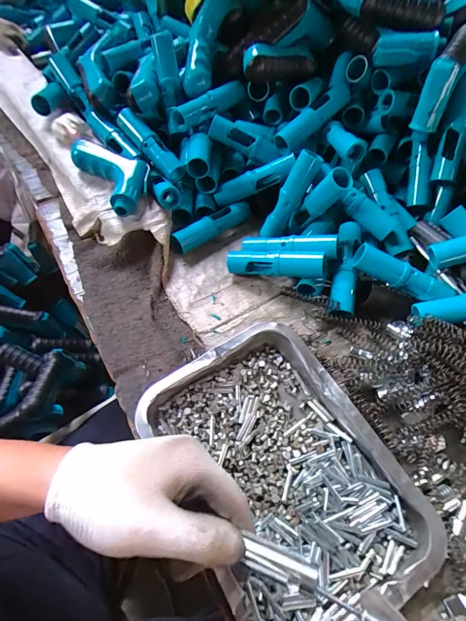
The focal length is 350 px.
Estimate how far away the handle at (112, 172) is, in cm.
46.3
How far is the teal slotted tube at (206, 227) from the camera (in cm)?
47.6
